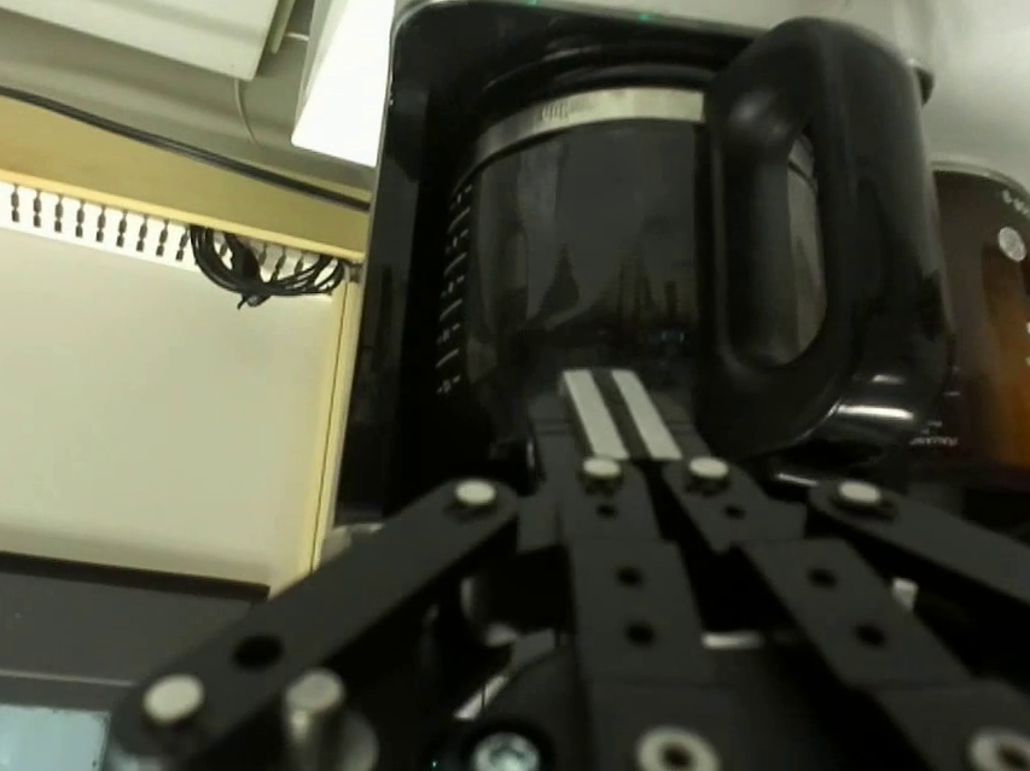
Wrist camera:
Prompt: Looking at the handle near <818, 85>, how wide is it?
Response: 6.8 cm

Prompt: How long is the handle near <818, 85> in reality?
Response: 13.2 cm

Prompt: Along the viewing direction, how far away is the handle near <818, 85>?
Response: 26.4 cm

